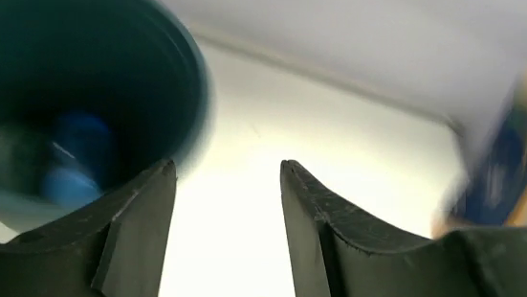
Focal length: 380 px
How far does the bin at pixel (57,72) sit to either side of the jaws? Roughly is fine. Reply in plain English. Just about 20 centimeters to the left.
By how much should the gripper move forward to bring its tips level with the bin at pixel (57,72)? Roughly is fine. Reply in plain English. Still 23 centimeters.
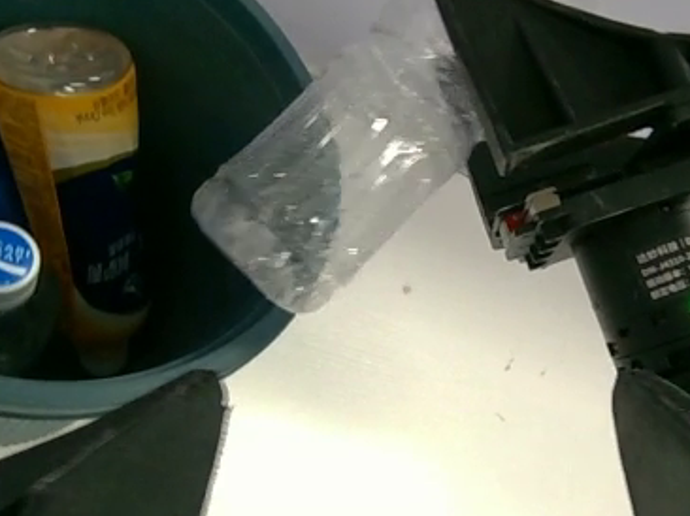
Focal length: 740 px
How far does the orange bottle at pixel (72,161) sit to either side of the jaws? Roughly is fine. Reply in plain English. Just about 17 centimeters to the left.
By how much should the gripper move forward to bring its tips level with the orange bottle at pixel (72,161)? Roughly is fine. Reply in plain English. Still 19 centimeters.
